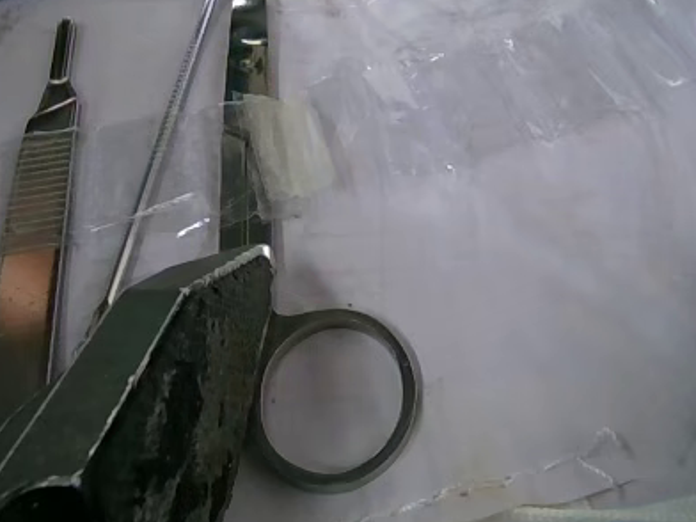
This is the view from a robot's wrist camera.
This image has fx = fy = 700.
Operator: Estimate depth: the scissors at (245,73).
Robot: 5.3 inches.
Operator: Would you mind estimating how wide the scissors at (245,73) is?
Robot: 0.9 inches.
